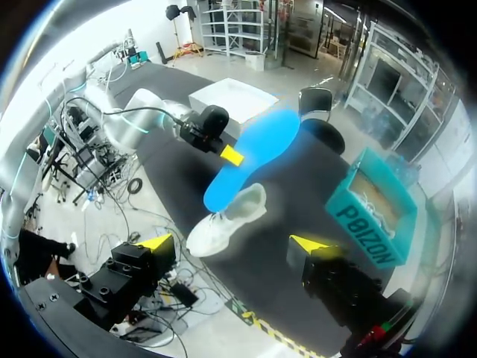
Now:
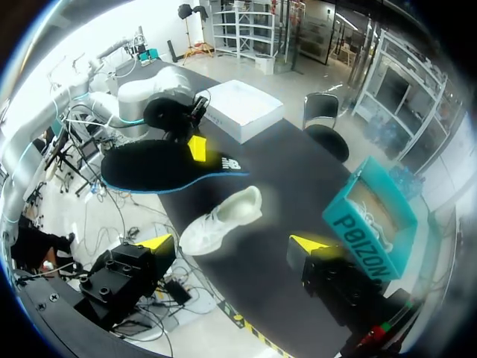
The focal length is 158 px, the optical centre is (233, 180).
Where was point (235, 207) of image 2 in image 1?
[241, 205]
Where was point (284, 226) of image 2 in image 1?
[289, 221]
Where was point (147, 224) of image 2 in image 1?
[147, 228]
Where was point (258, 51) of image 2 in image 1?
[248, 48]
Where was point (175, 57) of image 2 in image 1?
[164, 58]
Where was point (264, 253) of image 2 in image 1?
[272, 249]
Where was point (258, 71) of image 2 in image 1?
[249, 68]
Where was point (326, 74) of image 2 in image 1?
[316, 68]
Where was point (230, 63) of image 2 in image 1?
[220, 61]
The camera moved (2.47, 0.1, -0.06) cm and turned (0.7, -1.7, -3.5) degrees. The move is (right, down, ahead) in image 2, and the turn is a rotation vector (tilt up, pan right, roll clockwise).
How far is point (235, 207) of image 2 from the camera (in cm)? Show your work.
In image 1: (241, 205)
Lens distortion: small
Corrected for the turn = (241, 205) rotated by (-0.7, 1.7, 3.5) degrees = (244, 208)
Parallax in x = 244 - 235 = 9 px, too small to triangulate
Estimated depth ≈ 46.7 cm
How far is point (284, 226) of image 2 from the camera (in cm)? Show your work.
In image 1: (289, 221)
Lens distortion: small
Corrected for the turn = (289, 221) rotated by (-0.7, 1.7, 3.5) degrees = (292, 227)
Parallax in x = 292 - 284 = 8 px, too small to triangulate
Estimated depth ≈ 48.9 cm
